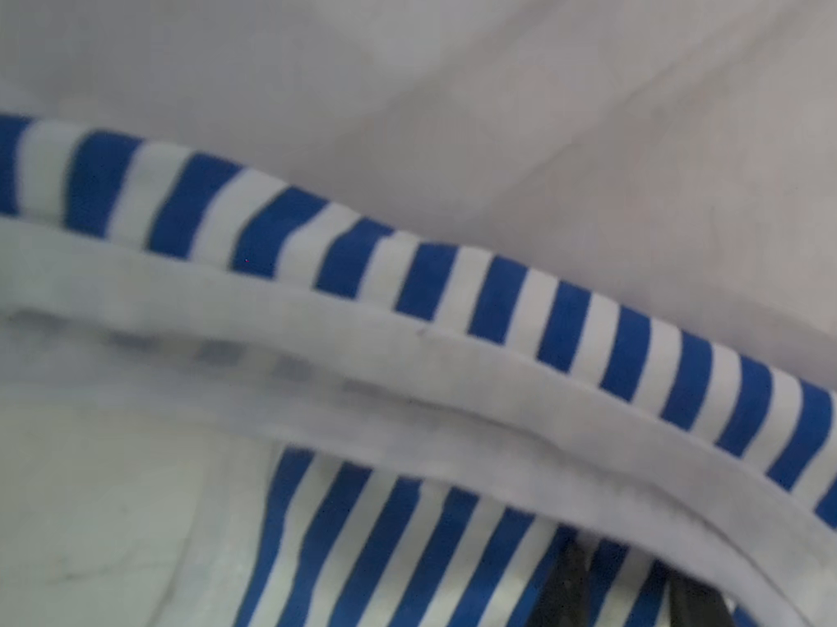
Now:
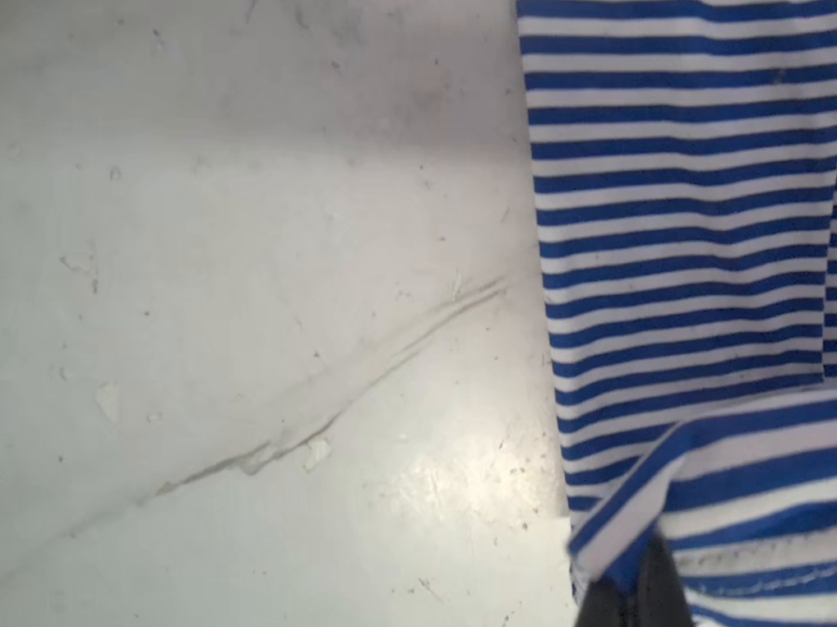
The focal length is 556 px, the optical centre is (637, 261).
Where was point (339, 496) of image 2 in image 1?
out of view
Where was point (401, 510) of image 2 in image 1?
out of view
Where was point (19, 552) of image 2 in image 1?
out of view
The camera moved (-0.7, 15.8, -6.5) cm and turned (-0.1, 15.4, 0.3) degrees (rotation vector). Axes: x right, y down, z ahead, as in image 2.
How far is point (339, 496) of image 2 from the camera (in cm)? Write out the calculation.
Same point in image 1: out of view, so can't triangulate
Depth by eye: about 17.9 cm
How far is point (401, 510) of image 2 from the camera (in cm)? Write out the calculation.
Same point in image 1: out of view, so can't triangulate
Depth by eye: about 18.5 cm
